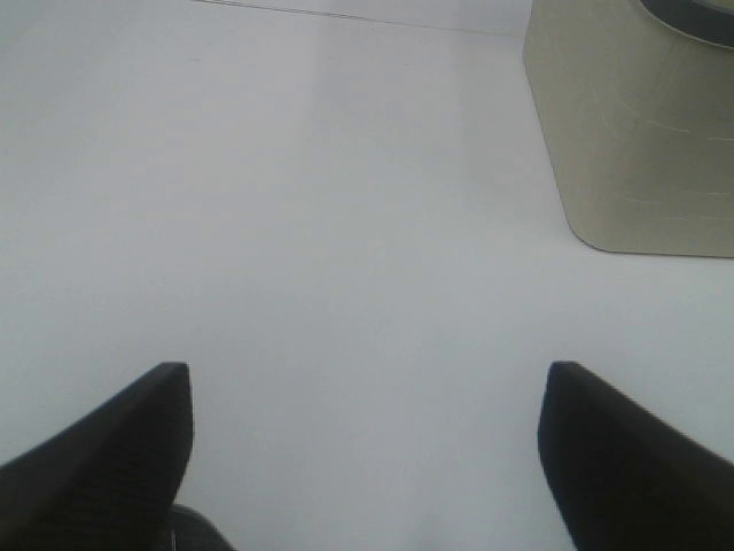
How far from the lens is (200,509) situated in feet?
1.073

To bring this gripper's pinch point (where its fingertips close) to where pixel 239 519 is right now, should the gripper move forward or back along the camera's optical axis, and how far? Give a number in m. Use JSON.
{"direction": "forward", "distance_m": 0.205}

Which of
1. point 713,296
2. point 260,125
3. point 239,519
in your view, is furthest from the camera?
point 260,125

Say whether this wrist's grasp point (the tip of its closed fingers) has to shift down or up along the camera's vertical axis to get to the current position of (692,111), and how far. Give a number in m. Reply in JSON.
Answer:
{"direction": "up", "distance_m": 0.115}

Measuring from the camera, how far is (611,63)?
380 mm

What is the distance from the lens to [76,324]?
397mm

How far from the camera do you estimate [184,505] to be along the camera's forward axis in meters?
0.328

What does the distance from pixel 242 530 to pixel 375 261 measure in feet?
0.682

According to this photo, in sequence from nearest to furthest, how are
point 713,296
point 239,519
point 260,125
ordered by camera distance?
point 239,519
point 713,296
point 260,125

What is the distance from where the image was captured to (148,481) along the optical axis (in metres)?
0.098

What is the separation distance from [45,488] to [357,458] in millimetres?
293

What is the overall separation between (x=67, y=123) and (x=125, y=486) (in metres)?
0.529

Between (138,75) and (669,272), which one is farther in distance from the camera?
(138,75)

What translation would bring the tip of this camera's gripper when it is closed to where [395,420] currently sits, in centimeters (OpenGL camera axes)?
(1.7, -7.3, -24.4)

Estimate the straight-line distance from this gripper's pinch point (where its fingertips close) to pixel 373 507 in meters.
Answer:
0.239

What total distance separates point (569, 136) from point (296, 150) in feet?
0.771

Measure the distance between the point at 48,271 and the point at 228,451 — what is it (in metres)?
0.200

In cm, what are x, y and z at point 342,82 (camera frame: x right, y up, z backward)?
(-2.6, 18.0, -59.6)

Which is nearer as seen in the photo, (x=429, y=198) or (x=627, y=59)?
(x=627, y=59)

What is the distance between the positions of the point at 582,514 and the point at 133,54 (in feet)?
2.090

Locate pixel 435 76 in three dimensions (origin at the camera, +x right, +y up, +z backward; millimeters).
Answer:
(72, 190, -609)

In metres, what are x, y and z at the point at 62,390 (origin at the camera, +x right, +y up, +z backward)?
(-0.192, -0.085, -0.366)

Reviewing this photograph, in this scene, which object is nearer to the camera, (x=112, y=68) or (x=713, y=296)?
(x=713, y=296)

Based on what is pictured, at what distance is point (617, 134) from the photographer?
0.380 meters

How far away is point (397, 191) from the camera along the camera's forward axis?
49.6cm

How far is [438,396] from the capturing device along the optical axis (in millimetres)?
375

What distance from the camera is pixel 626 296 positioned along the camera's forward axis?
16.94 inches
